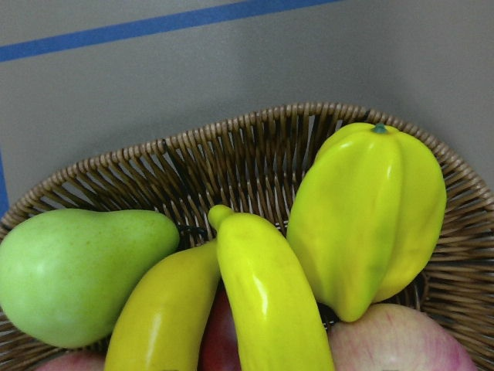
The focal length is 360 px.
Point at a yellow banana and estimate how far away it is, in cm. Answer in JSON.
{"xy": [157, 336], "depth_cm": 15.5}
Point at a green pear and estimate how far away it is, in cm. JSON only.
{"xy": [72, 263], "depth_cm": 16.2}
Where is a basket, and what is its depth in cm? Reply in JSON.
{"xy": [248, 161], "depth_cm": 20.8}
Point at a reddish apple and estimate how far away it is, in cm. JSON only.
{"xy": [395, 336], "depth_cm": 16.1}
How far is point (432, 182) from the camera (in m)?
0.157
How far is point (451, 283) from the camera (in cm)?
20.7
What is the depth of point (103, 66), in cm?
23.2
